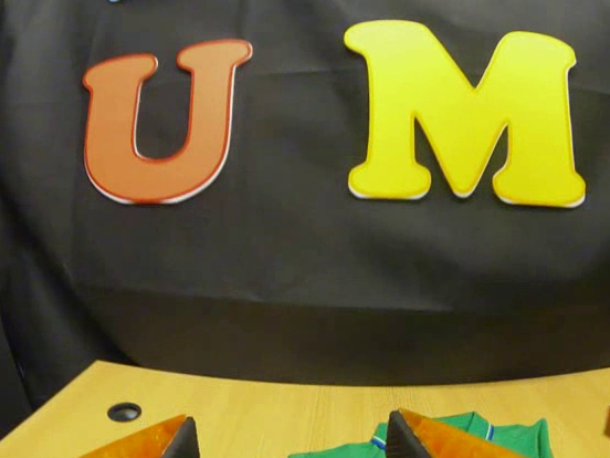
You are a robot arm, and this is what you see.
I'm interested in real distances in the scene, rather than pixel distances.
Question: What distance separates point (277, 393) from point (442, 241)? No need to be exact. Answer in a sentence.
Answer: Going straight from point (277, 393) to point (442, 241) covers 346 millimeters.

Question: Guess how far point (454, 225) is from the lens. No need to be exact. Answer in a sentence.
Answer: From the viewpoint of this photo, point (454, 225) is 444 millimeters away.

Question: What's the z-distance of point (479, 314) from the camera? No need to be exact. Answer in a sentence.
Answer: Point (479, 314) sits 465 millimeters from the camera.

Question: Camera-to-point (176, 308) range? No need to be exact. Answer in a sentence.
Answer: In camera coordinates, point (176, 308) has a depth of 487 millimeters.

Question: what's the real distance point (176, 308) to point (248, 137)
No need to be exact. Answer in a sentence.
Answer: Point (176, 308) and point (248, 137) are 296 millimeters apart.

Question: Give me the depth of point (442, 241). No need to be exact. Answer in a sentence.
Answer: The estimated depth of point (442, 241) from the camera is 448 millimeters.

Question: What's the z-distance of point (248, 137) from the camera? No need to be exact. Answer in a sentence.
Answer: Point (248, 137) appears at a camera distance of 440 millimeters.

